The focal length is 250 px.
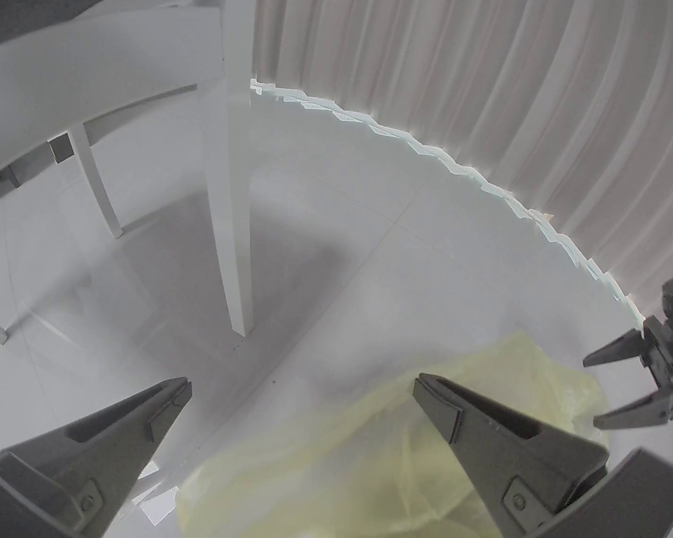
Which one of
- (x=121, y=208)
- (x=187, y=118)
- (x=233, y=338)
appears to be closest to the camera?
(x=233, y=338)

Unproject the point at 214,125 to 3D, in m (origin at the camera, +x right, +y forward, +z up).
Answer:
(-0.072, 0.123, 0.089)

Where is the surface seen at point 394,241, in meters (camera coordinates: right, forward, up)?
(0.144, 0.609, 0.066)

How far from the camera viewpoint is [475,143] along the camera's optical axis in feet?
3.182

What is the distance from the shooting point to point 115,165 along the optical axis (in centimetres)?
53.4

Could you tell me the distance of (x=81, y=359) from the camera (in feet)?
0.811

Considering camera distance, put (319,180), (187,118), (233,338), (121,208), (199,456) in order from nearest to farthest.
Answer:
(199,456) < (233,338) < (121,208) < (319,180) < (187,118)

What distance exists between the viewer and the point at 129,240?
1.326ft

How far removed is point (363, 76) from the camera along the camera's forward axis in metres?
1.027

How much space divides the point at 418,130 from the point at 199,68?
1.252 metres

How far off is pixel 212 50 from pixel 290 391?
1.268ft

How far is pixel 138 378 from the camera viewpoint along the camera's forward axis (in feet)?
0.893

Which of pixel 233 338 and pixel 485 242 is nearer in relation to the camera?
pixel 233 338

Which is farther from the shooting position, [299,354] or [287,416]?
[299,354]

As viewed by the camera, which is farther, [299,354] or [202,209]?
[202,209]

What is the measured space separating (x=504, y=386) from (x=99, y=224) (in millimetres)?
959

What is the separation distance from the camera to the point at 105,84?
2.04 inches

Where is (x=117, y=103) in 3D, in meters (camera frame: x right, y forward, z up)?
(-0.085, 0.061, 0.067)

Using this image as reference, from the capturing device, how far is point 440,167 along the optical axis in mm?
1035

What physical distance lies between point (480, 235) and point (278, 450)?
79.8cm

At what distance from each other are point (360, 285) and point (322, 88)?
123.7 centimetres

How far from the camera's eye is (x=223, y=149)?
0.137m

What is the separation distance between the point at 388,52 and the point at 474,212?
82.6cm
